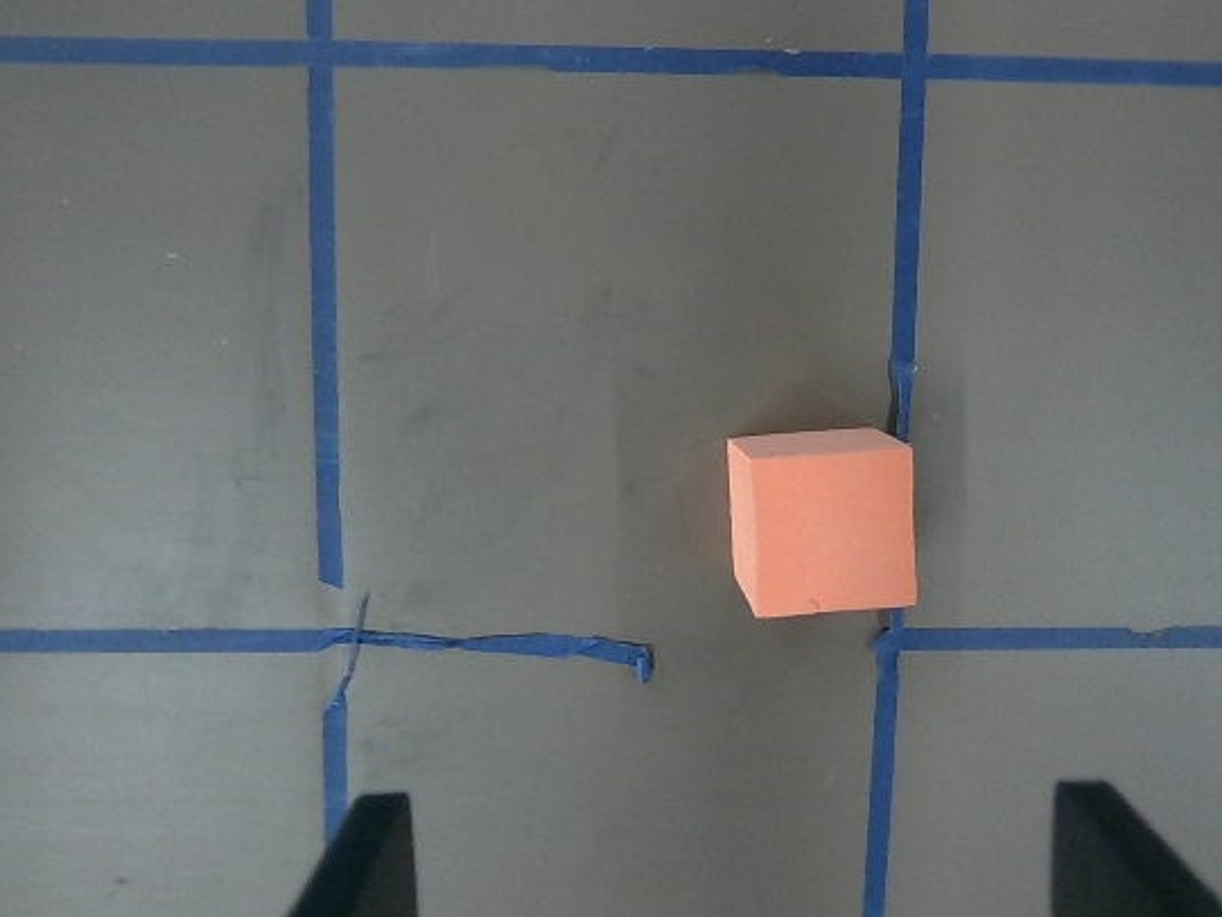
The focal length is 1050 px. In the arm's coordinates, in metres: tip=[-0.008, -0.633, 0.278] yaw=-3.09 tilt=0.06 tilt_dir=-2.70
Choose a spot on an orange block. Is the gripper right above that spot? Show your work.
Orange block: at (823, 525)
Spot straight below the gripper: (646, 521)
Offset right in the image ~ 0.062 m
Offset up in the image ~ 0.007 m
Image right, in the arm's axes = (cos(yaw), sin(yaw)) = (cos(-3.09), sin(-3.09)) = (-0.999, -0.052)
Image up, in the arm's axes = (-sin(yaw), cos(yaw)) = (0.052, -0.999)
Move = offset right * image right + offset up * image up = 0.062 * (-0.999, -0.052) + 0.007 * (0.052, -0.999) = (-0.062, -0.010) m
Goal = tip + move = (-0.008, -0.633) + (-0.062, -0.010) = (-0.070, -0.643) m
Length of the move = sqrt((-0.062)**2 + (-0.010)**2) = 0.063 m
Lined up (within 0.02 m)? 0.063 >= 0.02, so no
